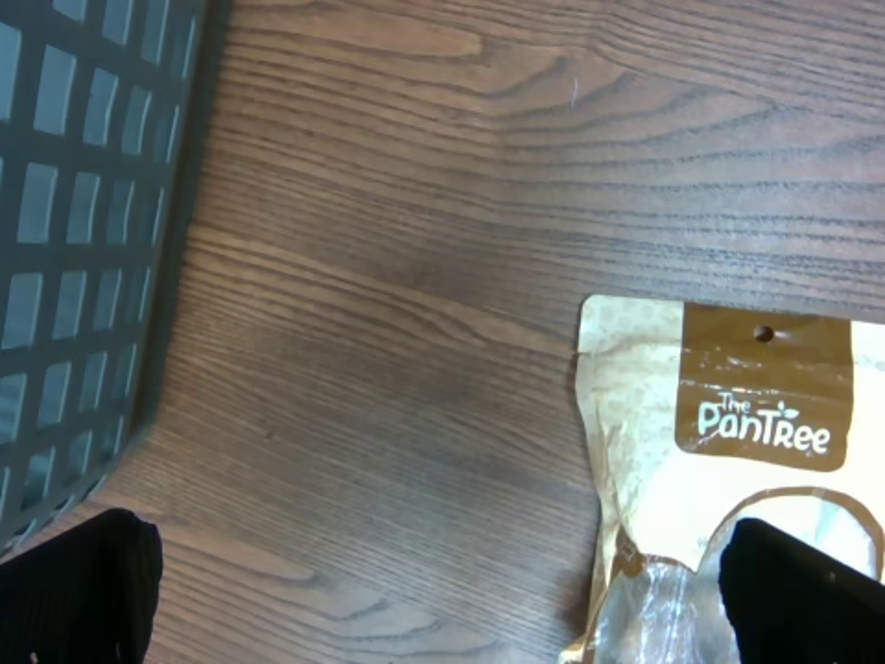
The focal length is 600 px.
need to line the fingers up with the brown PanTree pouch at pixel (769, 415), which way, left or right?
To grasp the brown PanTree pouch at pixel (769, 415), the jaws have to slide right.
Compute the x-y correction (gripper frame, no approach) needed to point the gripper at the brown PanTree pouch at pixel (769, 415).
To line the gripper up with the brown PanTree pouch at pixel (769, 415) in its own frame, it should move 139 millimeters right and 67 millimeters down.
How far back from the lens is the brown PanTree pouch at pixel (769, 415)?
The brown PanTree pouch at pixel (769, 415) sits 246 millimeters from the camera.
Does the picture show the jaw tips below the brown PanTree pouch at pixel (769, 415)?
Yes.
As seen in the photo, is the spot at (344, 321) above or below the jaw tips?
In the photo, the spot at (344, 321) is above the jaw tips.
